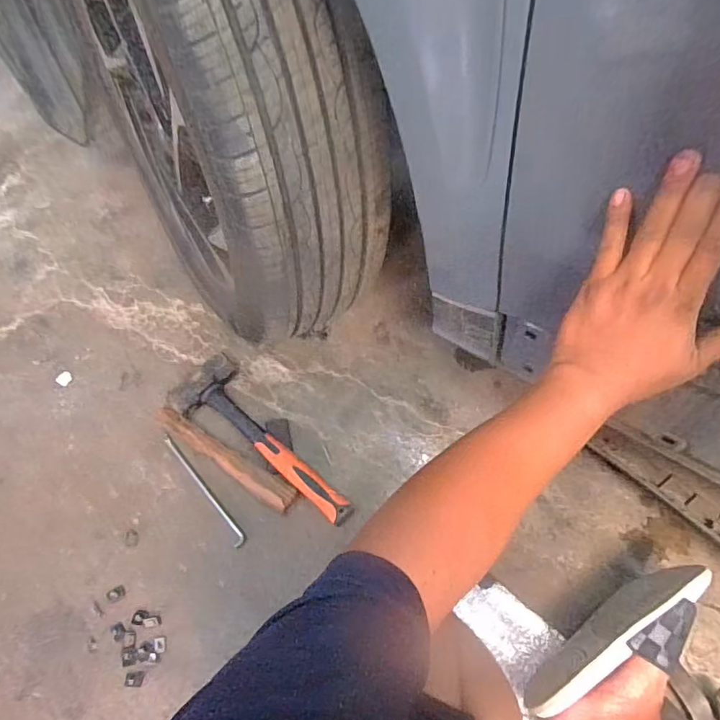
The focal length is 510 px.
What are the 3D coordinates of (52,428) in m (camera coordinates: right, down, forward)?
(-0.572, 0.135, 0.920)

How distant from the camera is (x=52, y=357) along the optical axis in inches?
39.90

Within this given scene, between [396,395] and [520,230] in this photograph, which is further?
[396,395]

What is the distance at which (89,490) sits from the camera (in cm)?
83.7

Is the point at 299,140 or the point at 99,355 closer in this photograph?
the point at 299,140

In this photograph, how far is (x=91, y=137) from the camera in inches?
44.73

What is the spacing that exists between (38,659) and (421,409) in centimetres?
71.2

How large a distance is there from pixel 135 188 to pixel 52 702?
3.586 feet

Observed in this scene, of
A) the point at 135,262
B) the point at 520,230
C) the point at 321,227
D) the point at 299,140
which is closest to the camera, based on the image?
the point at 520,230

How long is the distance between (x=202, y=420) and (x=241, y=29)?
22.40 inches

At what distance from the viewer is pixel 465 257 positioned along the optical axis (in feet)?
1.938

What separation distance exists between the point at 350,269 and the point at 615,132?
371 millimetres

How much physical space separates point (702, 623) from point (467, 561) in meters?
0.593

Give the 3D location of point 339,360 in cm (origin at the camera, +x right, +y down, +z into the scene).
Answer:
(-4.0, 1.1, 97.8)

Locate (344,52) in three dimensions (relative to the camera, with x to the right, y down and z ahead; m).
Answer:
(-0.017, -0.300, 0.576)

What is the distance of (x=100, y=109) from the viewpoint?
43.22 inches

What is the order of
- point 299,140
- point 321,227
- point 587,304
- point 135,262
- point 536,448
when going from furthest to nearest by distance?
1. point 135,262
2. point 321,227
3. point 299,140
4. point 587,304
5. point 536,448

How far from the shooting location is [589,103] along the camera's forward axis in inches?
16.16

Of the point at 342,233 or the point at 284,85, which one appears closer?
the point at 284,85

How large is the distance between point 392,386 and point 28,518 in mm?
663

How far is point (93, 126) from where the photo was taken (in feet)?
3.687

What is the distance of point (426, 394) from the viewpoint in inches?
36.04

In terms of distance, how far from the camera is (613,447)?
823 mm
